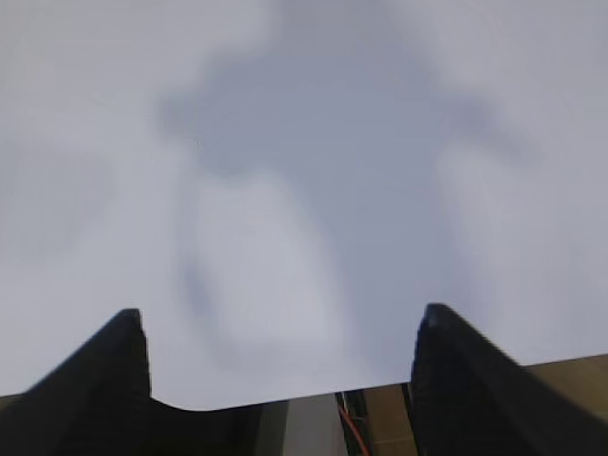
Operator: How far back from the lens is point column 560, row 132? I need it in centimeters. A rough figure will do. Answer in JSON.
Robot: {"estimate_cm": 29}
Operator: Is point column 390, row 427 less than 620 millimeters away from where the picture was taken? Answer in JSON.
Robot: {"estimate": false}
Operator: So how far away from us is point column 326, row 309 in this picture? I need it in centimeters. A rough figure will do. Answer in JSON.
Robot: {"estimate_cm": 31}
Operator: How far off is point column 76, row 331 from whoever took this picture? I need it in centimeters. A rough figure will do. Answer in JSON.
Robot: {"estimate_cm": 31}
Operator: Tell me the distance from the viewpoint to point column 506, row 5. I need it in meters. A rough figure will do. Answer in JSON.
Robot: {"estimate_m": 0.29}
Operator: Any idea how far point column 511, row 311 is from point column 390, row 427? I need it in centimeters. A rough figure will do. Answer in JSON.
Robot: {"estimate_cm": 97}
